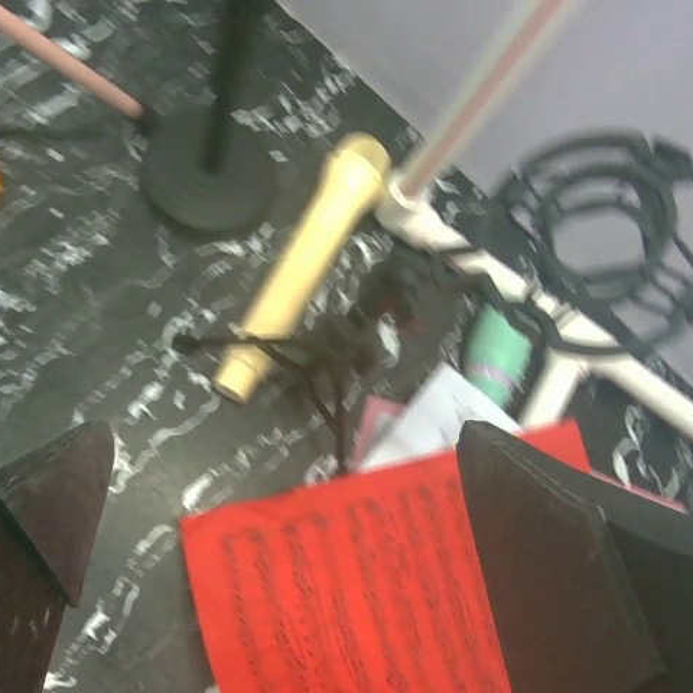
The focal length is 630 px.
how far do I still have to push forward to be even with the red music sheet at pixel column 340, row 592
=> 56 mm
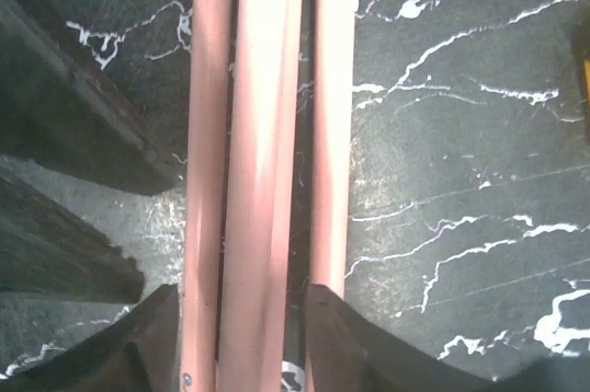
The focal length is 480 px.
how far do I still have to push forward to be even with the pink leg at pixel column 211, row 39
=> 63 mm
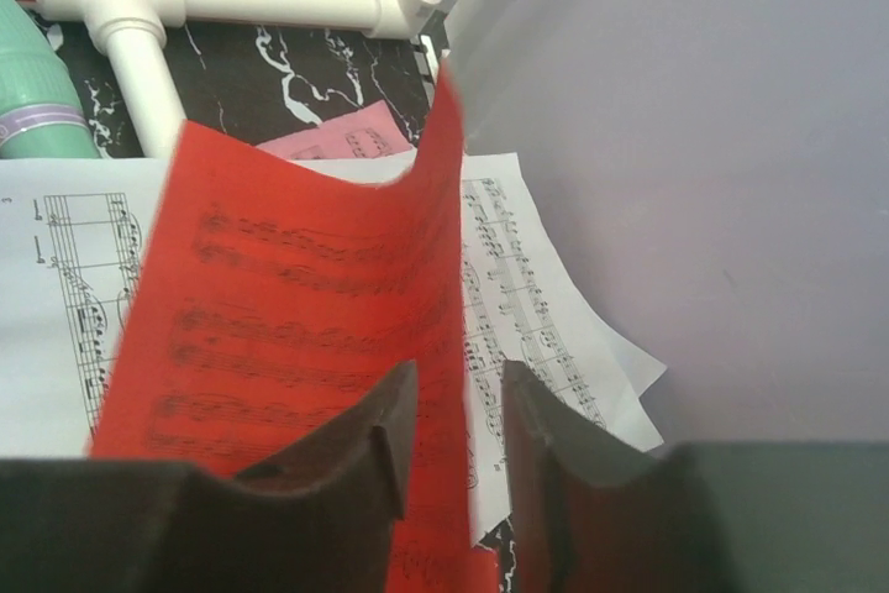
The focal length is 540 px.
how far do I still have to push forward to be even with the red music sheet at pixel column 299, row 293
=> 77 mm
